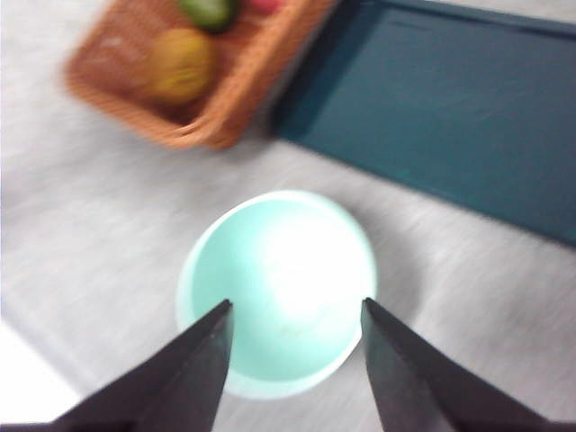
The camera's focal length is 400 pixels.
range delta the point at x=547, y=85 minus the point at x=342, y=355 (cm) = 6.7
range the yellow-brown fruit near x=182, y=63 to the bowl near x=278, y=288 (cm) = 21.2
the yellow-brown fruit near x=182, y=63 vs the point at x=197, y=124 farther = yellow-brown fruit near x=182, y=63
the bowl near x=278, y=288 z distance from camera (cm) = 29.5
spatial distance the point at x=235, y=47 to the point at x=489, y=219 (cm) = 27.5
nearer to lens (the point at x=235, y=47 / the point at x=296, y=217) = point at x=296, y=217
